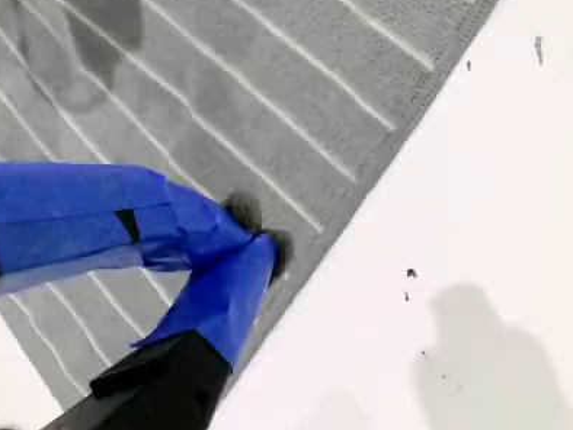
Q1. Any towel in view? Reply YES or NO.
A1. YES

